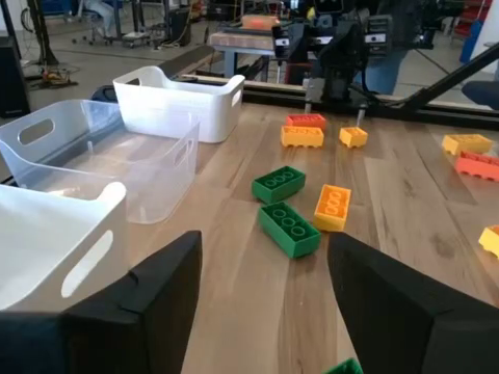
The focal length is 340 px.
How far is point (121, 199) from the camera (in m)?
0.25
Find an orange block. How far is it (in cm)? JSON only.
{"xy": [483, 166], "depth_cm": 46.9}
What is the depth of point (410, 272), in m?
0.08
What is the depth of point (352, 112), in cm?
68.2
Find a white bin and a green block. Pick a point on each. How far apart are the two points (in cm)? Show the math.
White bin: pixel (211, 102), depth ≈ 50.1 cm
Green block: pixel (296, 237), depth ≈ 31.7 cm
Difference in the image plane ≈ 20.0 cm
Depth difference = 50.1 - 31.7 = 18.4 cm
Straight-line distance = √(difference in the image plane² + depth difference²) = √(20.0² + 18.4²) = 27.2 cm
